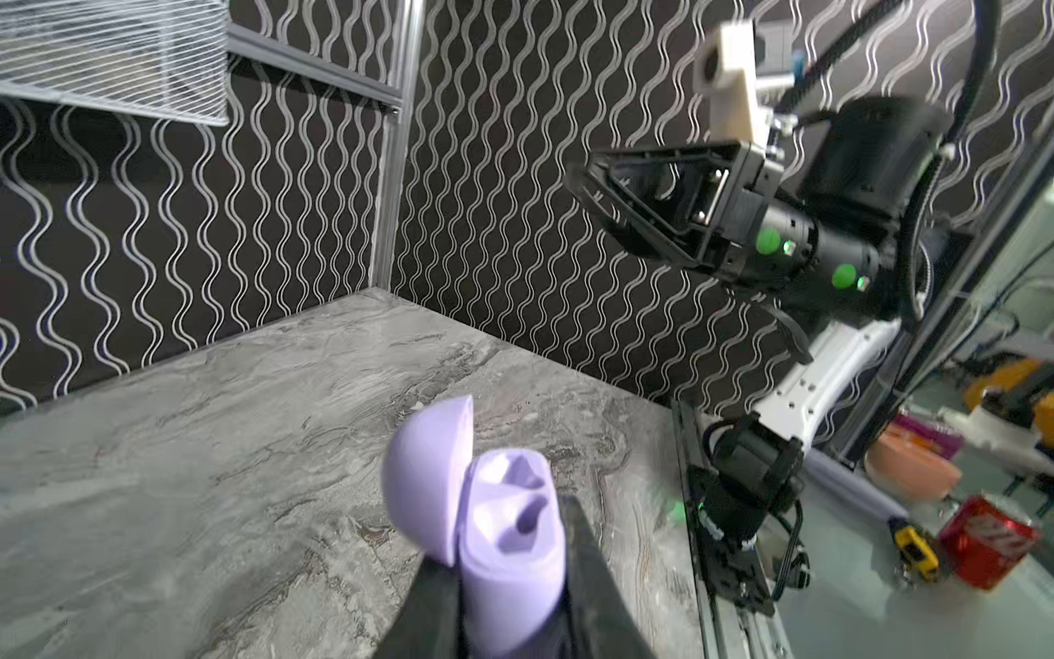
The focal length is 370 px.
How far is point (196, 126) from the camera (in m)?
0.487
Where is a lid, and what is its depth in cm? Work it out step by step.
Location: (430, 449)
Endpoints: (381, 469), (464, 481)
Size in pixels = √((464 - 381)² + (481 - 469)²) = 84 px
Real size ≈ 1.8 cm
Depth = focal length · real size / size in pixels = 370 · 1.8 / 84 = 7.9 cm
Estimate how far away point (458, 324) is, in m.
0.825
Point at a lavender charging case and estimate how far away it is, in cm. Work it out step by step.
Location: (477, 513)
Endpoints: (427, 555), (551, 478)
Size in pixels = √((551 - 427)² + (555 - 478)²) = 146 px
Real size ≈ 2.7 cm
Depth = focal length · real size / size in pixels = 370 · 2.7 / 146 = 6.8 cm
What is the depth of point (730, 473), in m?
0.431
